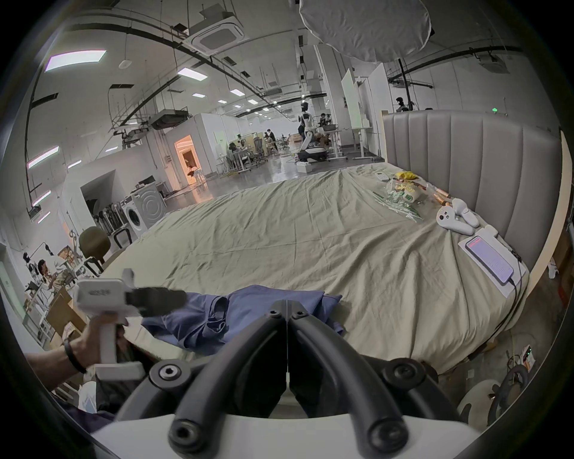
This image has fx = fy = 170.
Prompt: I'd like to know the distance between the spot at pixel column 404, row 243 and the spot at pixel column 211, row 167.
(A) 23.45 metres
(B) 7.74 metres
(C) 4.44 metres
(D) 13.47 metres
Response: B

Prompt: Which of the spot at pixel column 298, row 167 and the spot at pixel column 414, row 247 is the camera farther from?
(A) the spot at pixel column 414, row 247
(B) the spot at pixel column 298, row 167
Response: B

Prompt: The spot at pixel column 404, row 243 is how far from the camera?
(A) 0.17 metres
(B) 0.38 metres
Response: B

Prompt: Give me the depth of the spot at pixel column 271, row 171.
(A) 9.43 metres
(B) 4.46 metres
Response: B

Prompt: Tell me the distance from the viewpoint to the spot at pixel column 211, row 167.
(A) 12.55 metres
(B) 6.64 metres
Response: B

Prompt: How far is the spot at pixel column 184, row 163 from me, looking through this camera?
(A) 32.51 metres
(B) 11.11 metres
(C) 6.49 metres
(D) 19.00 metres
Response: C

